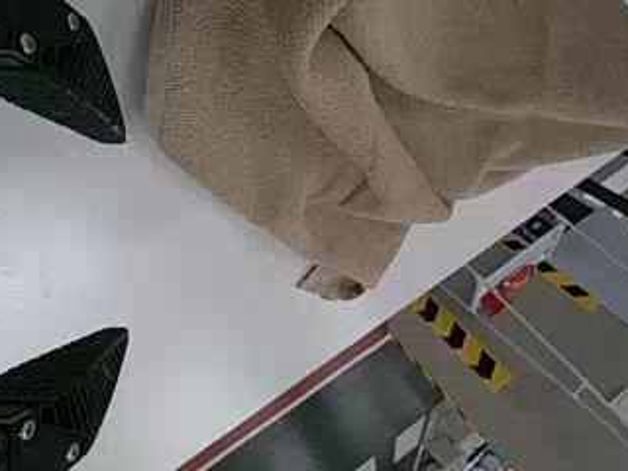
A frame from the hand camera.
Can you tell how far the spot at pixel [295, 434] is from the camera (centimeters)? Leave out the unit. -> 348.5
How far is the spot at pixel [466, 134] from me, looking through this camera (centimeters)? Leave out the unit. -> 36.2
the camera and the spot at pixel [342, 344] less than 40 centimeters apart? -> No.
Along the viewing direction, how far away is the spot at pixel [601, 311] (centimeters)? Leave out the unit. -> 219.0
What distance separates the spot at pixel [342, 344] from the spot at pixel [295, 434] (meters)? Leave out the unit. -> 3.246
